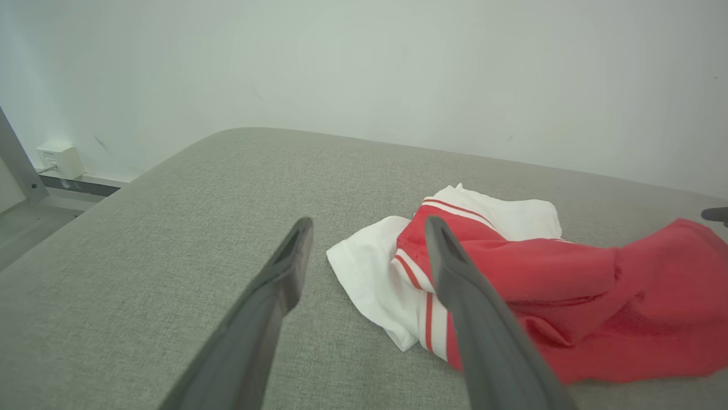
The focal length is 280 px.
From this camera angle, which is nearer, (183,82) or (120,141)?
(183,82)

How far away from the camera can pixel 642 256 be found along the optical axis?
0.194 m

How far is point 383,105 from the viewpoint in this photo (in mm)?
623

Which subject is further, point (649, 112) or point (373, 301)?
point (649, 112)

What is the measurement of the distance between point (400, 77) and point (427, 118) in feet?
0.345

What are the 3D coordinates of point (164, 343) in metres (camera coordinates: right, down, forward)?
(-0.132, 0.091, 0.176)

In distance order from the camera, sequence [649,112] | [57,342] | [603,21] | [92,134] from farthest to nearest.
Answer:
[92,134]
[649,112]
[603,21]
[57,342]

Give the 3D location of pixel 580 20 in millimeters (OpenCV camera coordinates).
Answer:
(404, -345, 512)

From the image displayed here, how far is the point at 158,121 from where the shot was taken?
68.8cm

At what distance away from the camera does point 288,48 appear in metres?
0.586

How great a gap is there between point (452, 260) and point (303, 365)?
5.55 inches

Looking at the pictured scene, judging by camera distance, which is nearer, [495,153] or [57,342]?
[57,342]

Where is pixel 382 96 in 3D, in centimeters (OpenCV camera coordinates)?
(3.9, -23.4, 61.5)

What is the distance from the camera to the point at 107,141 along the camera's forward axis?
72.7cm

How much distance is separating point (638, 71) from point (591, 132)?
136mm

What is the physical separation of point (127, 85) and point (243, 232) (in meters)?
0.673

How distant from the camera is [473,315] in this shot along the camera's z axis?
70mm

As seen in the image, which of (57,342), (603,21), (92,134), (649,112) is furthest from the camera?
(92,134)

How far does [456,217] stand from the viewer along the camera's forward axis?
0.225 metres

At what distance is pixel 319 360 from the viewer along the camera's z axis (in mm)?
177

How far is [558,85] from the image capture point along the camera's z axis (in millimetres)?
568

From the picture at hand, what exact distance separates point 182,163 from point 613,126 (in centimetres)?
82.5
